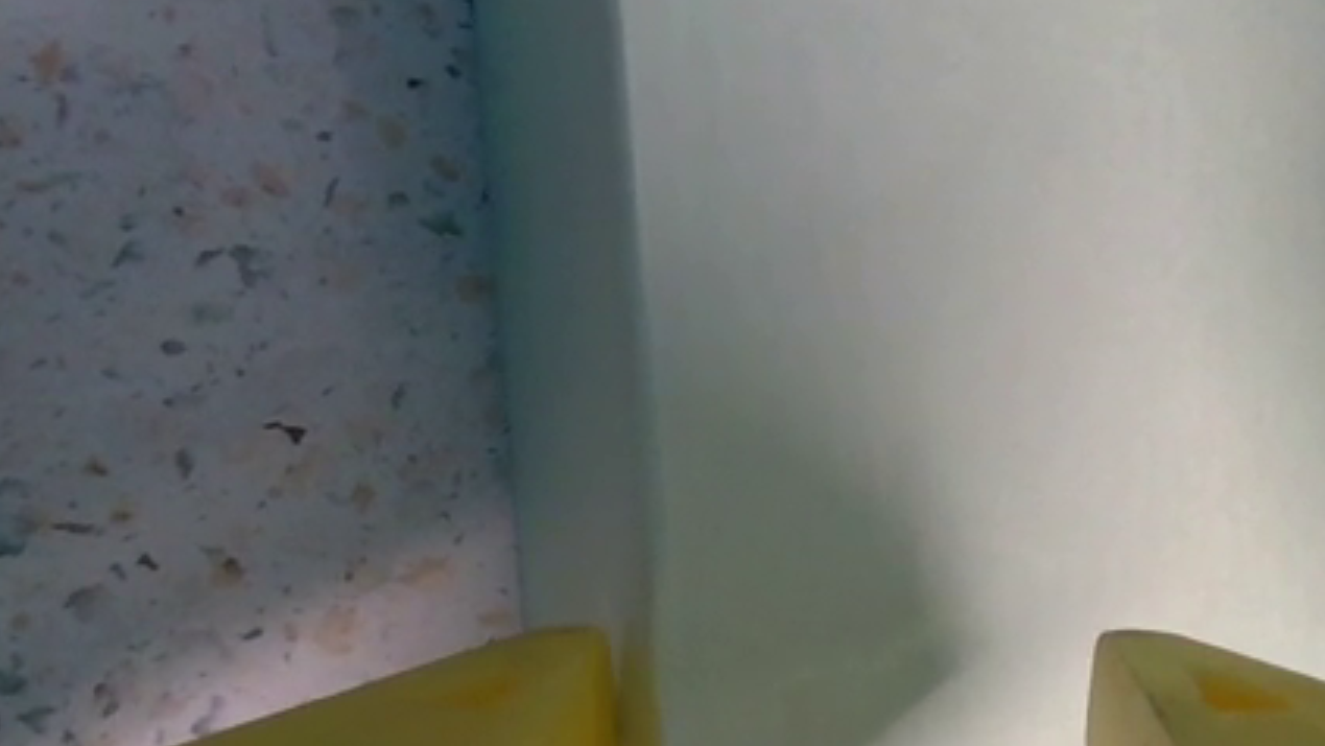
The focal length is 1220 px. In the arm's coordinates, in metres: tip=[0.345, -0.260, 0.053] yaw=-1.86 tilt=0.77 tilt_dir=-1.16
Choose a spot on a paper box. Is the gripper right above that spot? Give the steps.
Paper box: at (1060, 123)
Spot straight below the gripper: (852, 691)
Error right in the image: about 0.019 m
Error up in the image: about 0.044 m
Image right, in the arm's axes = (cos(yaw), sin(yaw)) = (cos(-1.86), sin(-1.86)) = (-0.285, -0.958)
Image up, in the arm's axes = (-sin(yaw), cos(yaw)) = (0.958, -0.285)
Move = error right * image right + error up * image up = 0.019 * (-0.285, -0.958) + 0.044 * (0.958, -0.285) = (0.037, -0.031) m
Target = tip + move = (0.345, -0.260) + (0.037, -0.031) = (0.382, -0.291) m
Length of the move = sqrt(0.037^2 + (-0.031)^2) = 0.048 m
Lined up (within 0.02 m)? 0.048 >= 0.02, so no
